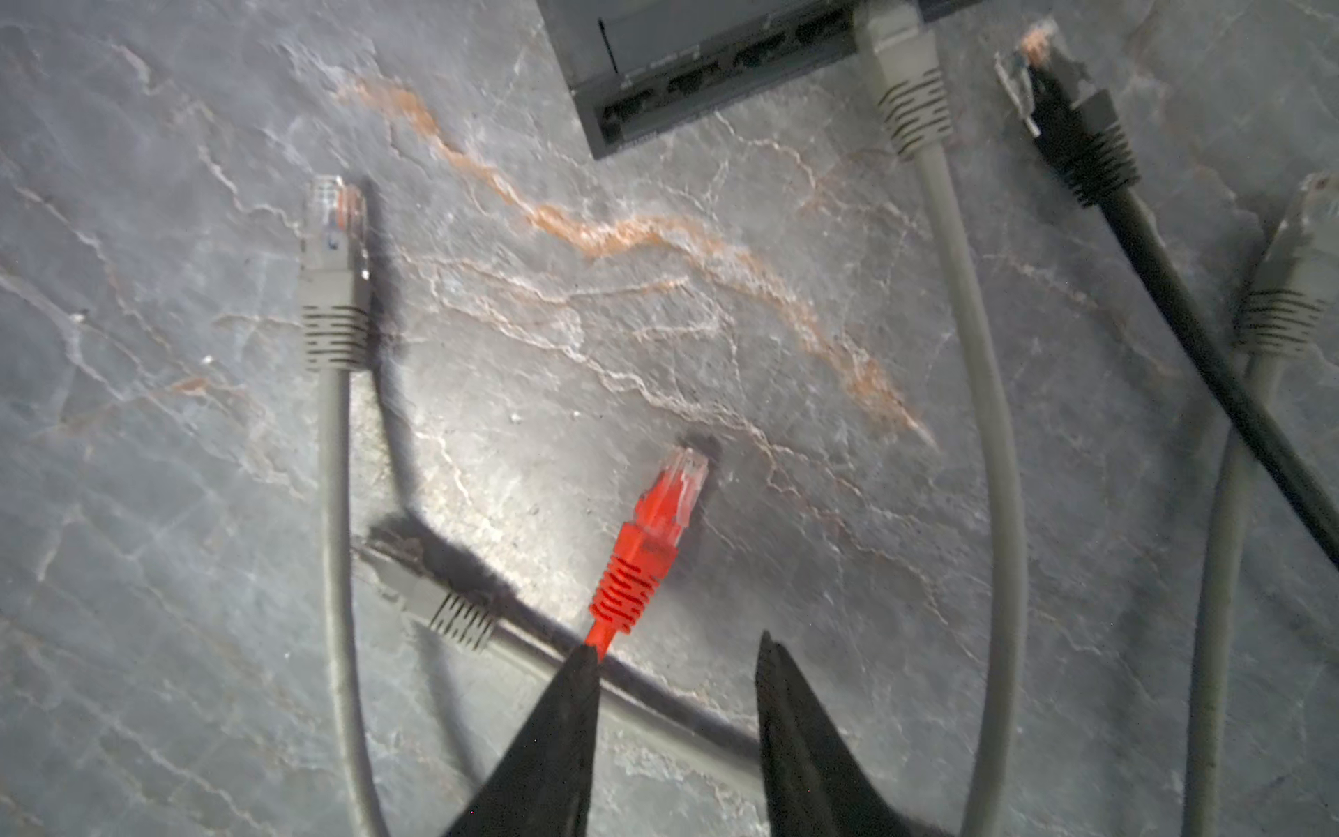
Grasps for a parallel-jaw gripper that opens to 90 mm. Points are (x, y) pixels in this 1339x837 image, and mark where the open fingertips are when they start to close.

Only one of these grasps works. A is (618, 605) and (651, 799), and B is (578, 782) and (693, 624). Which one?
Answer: B

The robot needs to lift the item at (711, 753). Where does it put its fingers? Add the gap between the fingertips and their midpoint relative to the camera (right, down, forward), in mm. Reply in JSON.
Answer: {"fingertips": [[607, 769], [667, 654]], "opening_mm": 36, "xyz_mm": [-11, 80, 130]}

